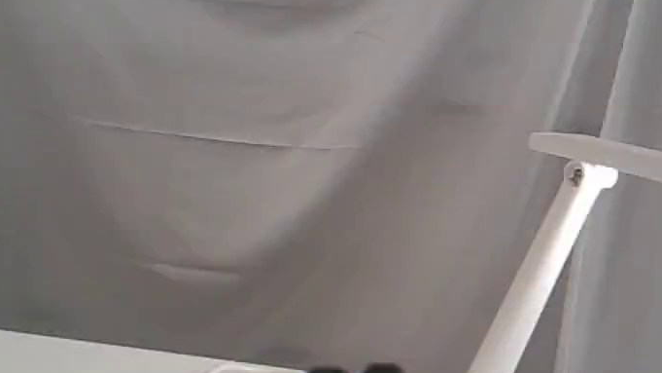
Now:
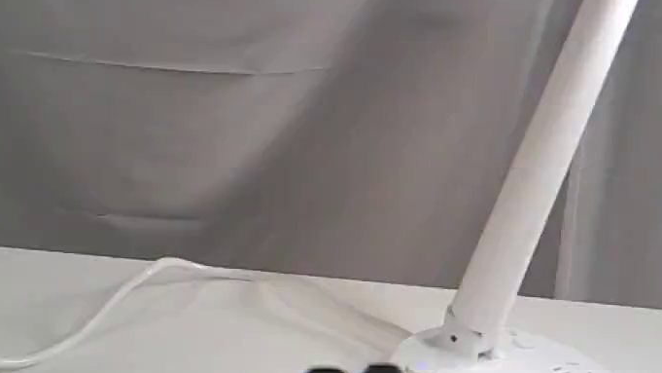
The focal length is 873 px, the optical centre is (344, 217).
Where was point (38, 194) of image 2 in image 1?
[98, 244]
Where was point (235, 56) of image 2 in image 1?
[278, 132]
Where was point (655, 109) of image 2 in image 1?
[654, 194]
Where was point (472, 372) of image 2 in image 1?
out of view
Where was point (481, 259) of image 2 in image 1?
out of view
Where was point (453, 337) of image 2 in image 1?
out of view
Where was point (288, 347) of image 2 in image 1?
out of view
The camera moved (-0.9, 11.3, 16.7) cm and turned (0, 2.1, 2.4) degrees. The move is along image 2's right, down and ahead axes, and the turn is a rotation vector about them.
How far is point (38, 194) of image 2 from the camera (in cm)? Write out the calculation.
In image 1: (98, 244)
Lens distortion: small
Without the rotation = (98, 244) rotated by (0, -2.1, -2.4) degrees = (64, 255)
Parallax in y = 255 - 194 = 61 px
Pixels from centre = 255 - 217 = 38 px
Depth = (focal length * move down - pixels from centre * move ahead) / parallax = (873 * 11.3 - 38 * 16.7) / 61 = (9864.9 - 634.6) / 61 = 9230.3 / 61 = 151.3 cm
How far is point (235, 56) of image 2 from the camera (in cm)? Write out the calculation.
In image 1: (278, 132)
Lens distortion: small
Without the rotation = (278, 132) rotated by (0, -2.1, -2.4) degrees = (242, 135)
Parallax in y = 135 - 56 = 79 px
Pixels from centre = 135 - 217 = -82 px
Depth = (focal length * move down - pixels from centre * move ahead) / parallax = (873 * 11.3 - (-82) * 16.7) / 79 = (9864.9 - (-1369.4)) / 79 = 11234.3 / 79 = 142.2 cm
